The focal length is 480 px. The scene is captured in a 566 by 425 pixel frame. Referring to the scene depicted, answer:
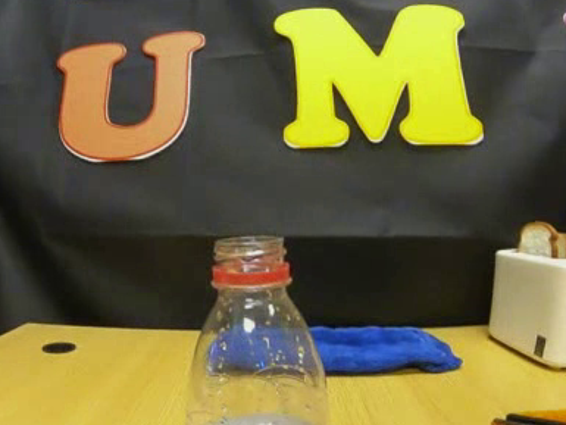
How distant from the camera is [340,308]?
2.222 ft

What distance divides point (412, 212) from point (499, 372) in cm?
28.6

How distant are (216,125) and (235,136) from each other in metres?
0.04

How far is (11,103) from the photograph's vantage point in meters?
0.78

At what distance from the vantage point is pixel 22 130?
30.52 inches

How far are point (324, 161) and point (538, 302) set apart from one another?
37.4 cm

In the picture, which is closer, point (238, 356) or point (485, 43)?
point (238, 356)

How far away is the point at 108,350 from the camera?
0.59m

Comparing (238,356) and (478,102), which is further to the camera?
(478,102)

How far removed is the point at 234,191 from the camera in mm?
713

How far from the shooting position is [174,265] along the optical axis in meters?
0.73

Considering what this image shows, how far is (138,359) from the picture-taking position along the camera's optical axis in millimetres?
561

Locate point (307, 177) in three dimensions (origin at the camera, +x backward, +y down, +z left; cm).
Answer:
(-69.0, -6.0, -3.8)

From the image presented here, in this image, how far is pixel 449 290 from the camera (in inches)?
25.74

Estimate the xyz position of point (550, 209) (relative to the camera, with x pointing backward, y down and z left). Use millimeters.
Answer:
(-623, -17, -407)

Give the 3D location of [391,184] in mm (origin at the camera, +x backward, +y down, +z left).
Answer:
(-665, -48, -159)

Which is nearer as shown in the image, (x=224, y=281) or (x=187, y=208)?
(x=224, y=281)

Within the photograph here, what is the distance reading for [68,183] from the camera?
0.76 metres

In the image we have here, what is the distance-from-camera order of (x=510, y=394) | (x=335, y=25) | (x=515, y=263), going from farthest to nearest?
(x=335, y=25), (x=515, y=263), (x=510, y=394)

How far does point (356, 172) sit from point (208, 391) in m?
0.56

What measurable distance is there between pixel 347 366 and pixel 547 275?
0.26 metres

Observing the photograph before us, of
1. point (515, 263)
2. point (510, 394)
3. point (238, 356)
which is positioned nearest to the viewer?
point (238, 356)

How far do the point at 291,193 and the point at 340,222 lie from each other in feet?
0.29
